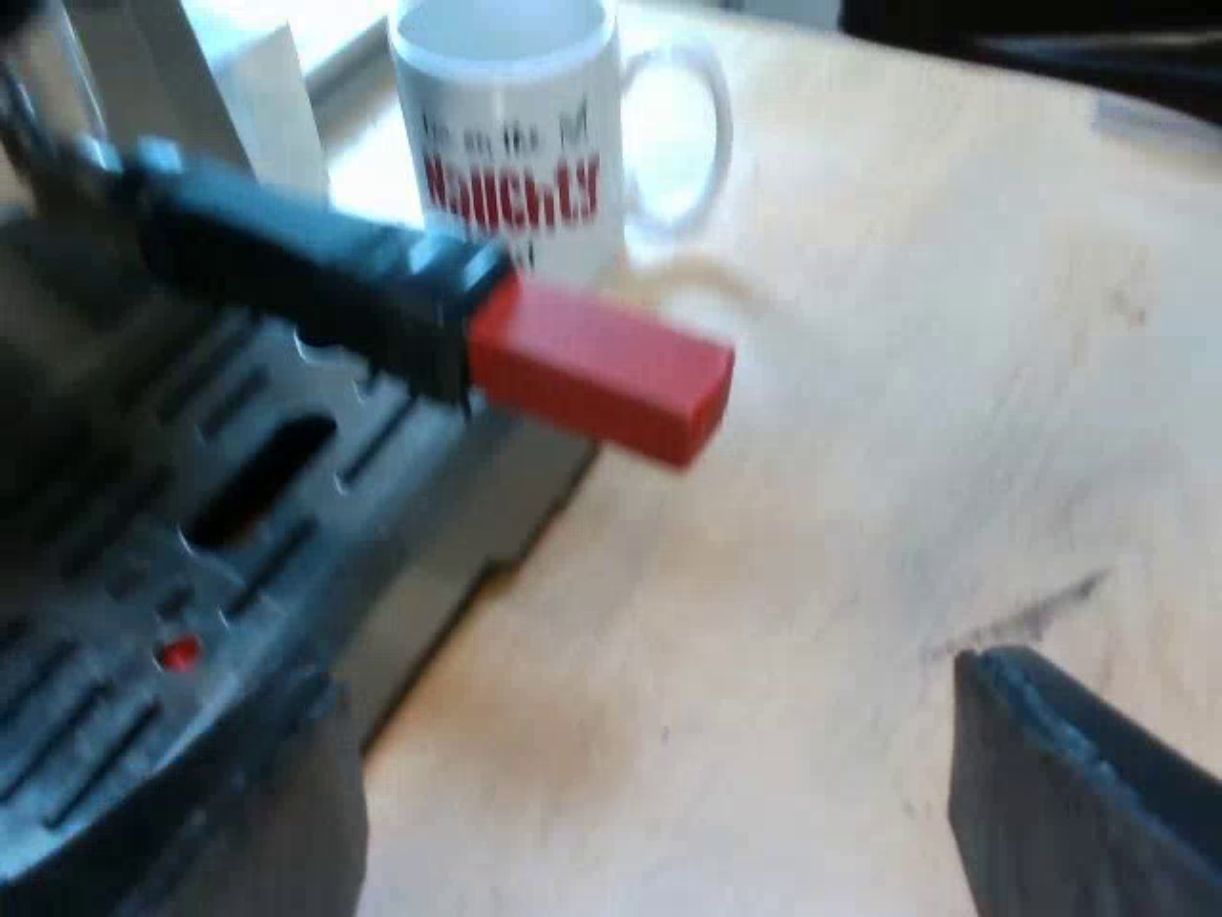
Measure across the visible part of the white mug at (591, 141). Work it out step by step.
True size ≈ 12.1 cm
Edge pixels: (411, 141), (730, 141)
Size in pixels = 730 − 411 = 319 px
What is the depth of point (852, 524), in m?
0.379
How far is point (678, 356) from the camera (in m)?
0.205
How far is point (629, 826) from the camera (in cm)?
31.0
